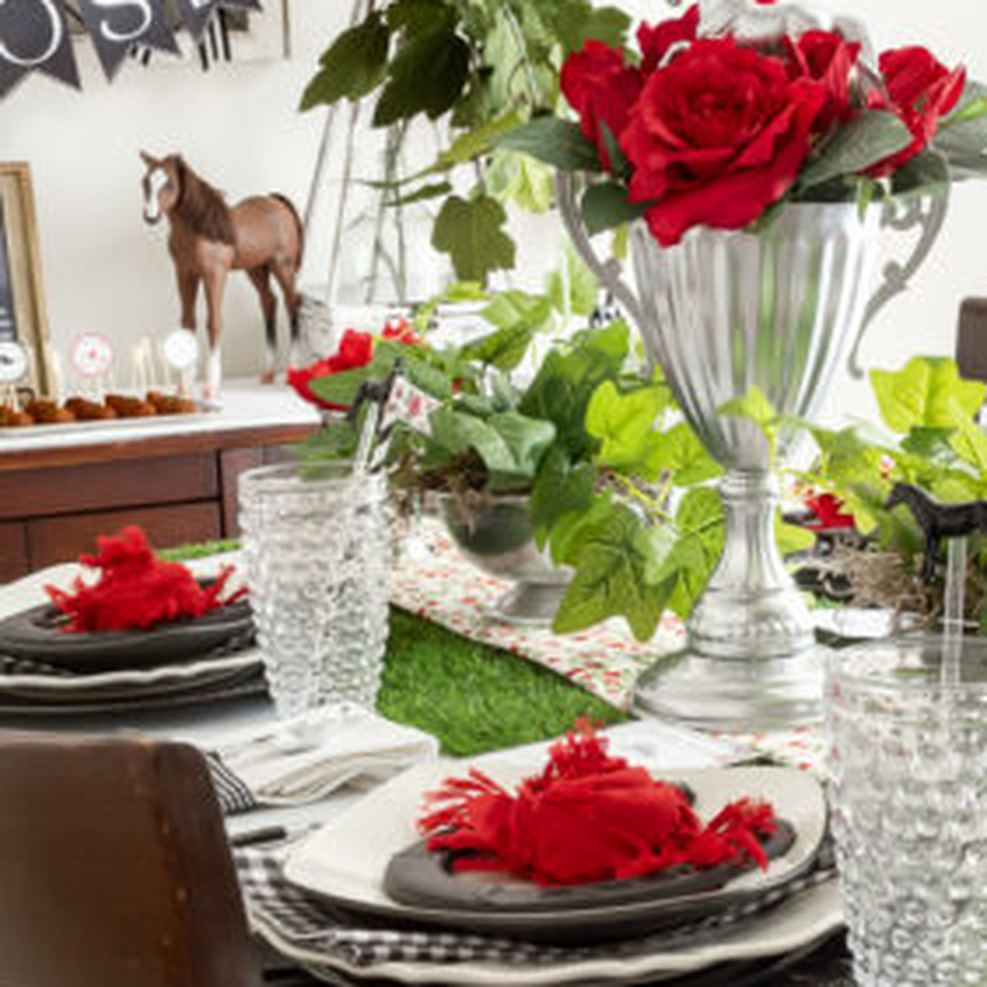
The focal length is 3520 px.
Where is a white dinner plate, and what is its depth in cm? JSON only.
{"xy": [593, 967], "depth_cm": 154.0}
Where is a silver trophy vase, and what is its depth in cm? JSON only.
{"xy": [715, 362], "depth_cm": 209.9}
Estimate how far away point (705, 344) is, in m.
2.095
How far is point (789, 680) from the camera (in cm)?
208.5
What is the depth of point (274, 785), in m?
1.882
